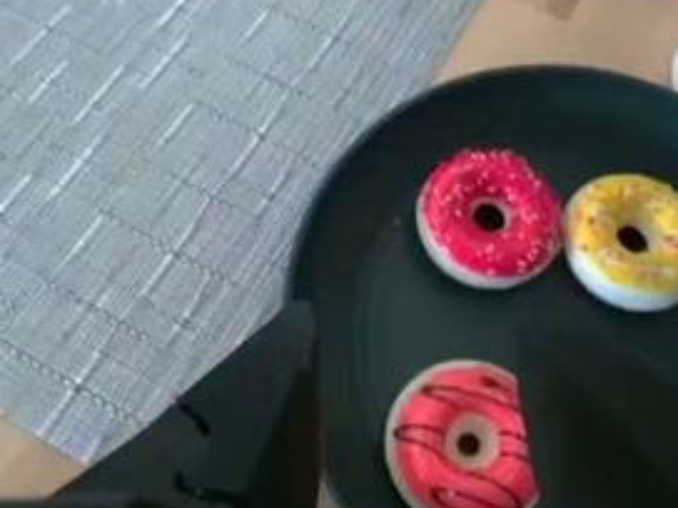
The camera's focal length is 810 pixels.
Question: Does the yellow donut located at x=631, y=220 or the paler small donut located at x=454, y=427 sit farther from the camera?
Answer: yellow donut

Question: What width must the gripper clear to close on the red donut located at x=487, y=202 in cm? Leave out the unit.
Answer: 5.2

Question: Find the distance between the paler small donut located at x=454, y=427 and the red donut located at x=487, y=202. Use cm. Leave out the unit.
Answer: 8.6

